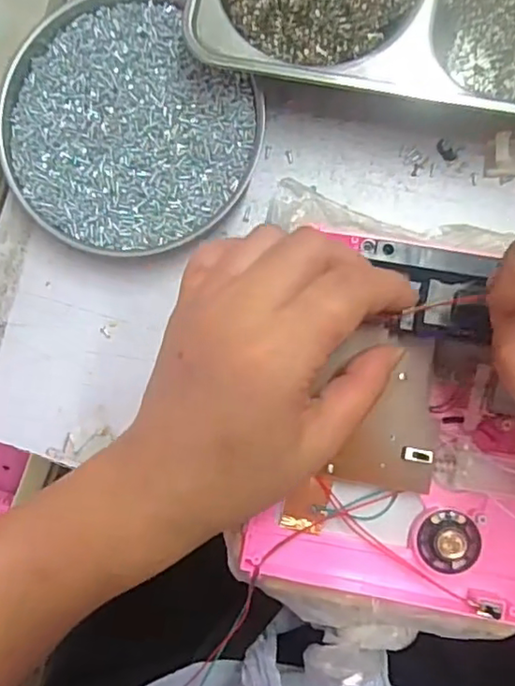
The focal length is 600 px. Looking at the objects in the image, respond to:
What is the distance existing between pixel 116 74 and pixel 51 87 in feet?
0.12

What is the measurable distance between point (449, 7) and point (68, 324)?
25.6 cm

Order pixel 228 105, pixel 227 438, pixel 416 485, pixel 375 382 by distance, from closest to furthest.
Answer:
pixel 227 438 < pixel 375 382 < pixel 416 485 < pixel 228 105

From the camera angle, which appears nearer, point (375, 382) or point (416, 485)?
point (375, 382)

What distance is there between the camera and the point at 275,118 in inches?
12.90

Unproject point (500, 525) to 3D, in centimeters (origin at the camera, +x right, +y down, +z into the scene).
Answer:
(11.2, 8.5, 27.9)

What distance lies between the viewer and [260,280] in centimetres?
21.8

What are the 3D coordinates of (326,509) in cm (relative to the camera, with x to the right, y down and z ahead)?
(3.3, 7.9, 28.3)

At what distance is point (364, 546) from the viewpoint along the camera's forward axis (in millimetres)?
282

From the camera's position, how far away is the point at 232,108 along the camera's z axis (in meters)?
0.31

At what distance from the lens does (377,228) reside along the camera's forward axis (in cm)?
28.8

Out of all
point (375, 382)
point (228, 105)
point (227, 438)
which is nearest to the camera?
point (227, 438)

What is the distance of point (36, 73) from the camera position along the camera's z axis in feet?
1.04

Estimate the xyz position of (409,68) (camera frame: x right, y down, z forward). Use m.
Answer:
(0.072, -0.131, 0.294)

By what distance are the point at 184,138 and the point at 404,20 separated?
0.391 ft

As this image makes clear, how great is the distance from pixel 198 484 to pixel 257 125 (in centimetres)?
19.0

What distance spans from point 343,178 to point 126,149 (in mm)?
116

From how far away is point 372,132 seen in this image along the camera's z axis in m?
0.33

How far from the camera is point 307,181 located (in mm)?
326

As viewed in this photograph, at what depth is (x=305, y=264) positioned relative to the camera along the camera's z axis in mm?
220

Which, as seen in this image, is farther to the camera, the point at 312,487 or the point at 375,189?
the point at 375,189

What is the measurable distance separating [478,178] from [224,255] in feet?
0.53
